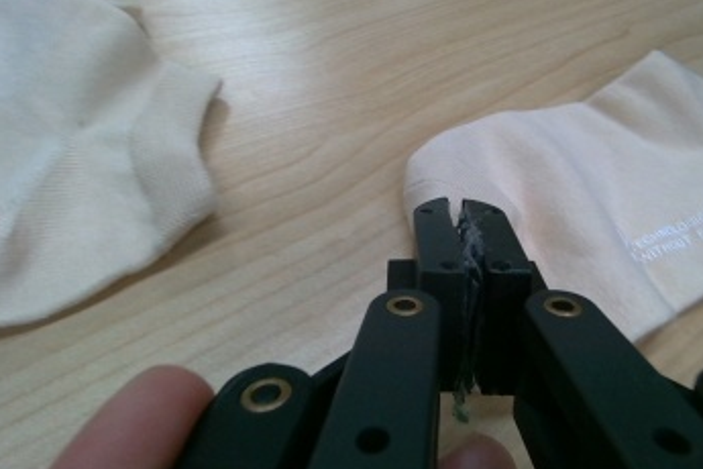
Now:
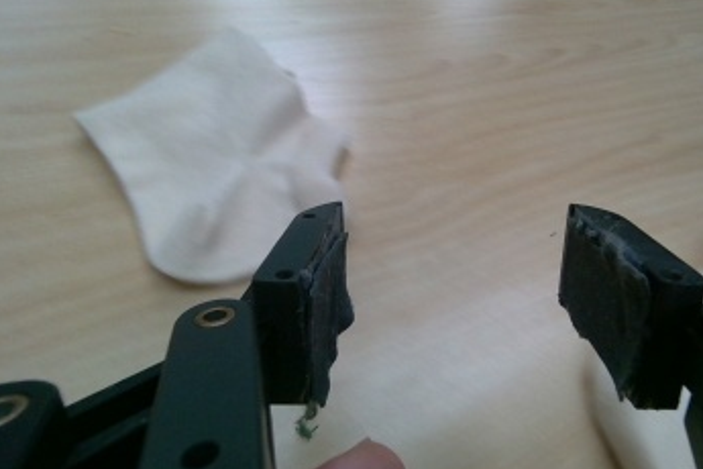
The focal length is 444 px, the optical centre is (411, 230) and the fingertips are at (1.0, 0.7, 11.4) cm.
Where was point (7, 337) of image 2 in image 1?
out of view
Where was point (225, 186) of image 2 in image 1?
[29, 178]
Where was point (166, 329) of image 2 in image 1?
out of view
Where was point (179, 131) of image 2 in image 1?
out of view
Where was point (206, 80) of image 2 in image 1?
out of view
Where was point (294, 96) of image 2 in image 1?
[131, 36]
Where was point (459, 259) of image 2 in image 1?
[379, 228]
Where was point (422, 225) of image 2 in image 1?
[328, 188]
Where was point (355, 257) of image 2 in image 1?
[235, 249]
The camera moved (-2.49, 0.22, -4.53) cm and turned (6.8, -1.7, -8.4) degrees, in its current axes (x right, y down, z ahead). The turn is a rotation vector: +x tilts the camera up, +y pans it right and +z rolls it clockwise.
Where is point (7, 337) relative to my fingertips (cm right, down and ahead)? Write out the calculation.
Same point in image 1: out of view, so can't triangulate
Depth ≈ 12.8 cm
Right of the camera ≈ -11.8 cm
Down from the camera ≈ 3.1 cm
From the fingertips = (right, down, depth) − fingertips = (-11.8, 3.1, 12.8) − (1.0, 0.7, 11.4) = (-12.8, 2.4, 1.4) cm
Between the fingers? no
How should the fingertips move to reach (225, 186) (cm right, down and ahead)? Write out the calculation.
Same point in image 1: (29, 178)
Lens distortion: small
With the camera's turn undone = (29, 178) rotated by (-6.8, 1.7, 8.4) degrees = (64, 179)
Parallax in x = 64 − 225 = -161 px
Pixels from centre = 64 − 411 = -347 px
Depth = (focal length × move right − pixels from centre × move ahead) / parallax = (444 × (-2.49) − (-347) × (-4.53)) / (-161) = (-1105.56 − 1571.91) / (-161) = -2677.47 / (-161) = 16.6 cm
Right of the camera = (x − centre x) × depth / focal length = (225 − 411) × 16.6 / 444 = -7.0 cm
Down from the camera = (y − centre y) × depth / focal length = (186 − 230) × 16.6 / 444 = -1.6 cm
From the fingertips = (right, down, depth) − fingertips = (-7.0, -1.6, 16.6) − (1.0, 0.7, 11.4) = (-8.0, -2.3, 5.2) cm
Between the fingers? no
